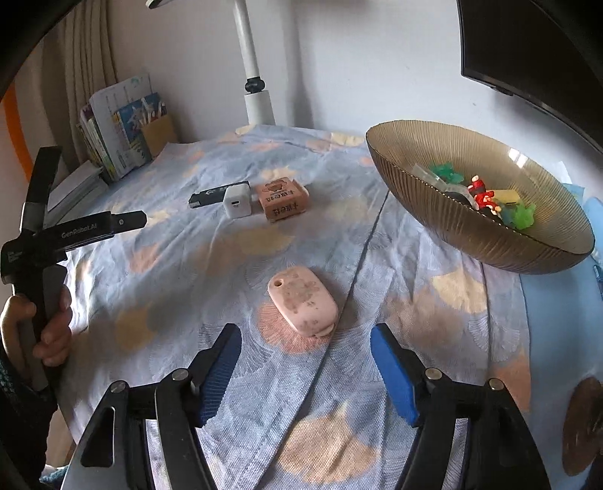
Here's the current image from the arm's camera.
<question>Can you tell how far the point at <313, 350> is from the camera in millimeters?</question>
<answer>The distance between the lens and the point at <313, 350> is 133 mm.</answer>
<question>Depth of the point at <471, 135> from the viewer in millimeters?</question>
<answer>The point at <471, 135> is at a depth of 229 mm.</answer>
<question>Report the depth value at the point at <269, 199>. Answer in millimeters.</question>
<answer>The point at <269, 199> sits 220 mm from the camera.</answer>
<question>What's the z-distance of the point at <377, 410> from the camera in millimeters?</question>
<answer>The camera depth at the point at <377, 410> is 103 mm.</answer>
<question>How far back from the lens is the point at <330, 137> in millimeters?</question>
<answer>The camera sees the point at <330, 137> at a depth of 340 mm.</answer>
